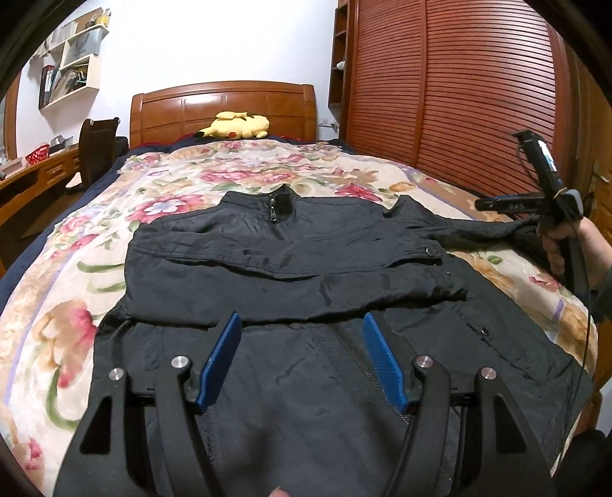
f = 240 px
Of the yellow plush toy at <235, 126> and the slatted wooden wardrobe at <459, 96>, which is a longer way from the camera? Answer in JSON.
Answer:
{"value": "yellow plush toy"}
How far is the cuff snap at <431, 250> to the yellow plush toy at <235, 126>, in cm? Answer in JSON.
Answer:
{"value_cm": 144.5}
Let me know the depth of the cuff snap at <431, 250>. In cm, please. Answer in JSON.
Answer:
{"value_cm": 32.4}
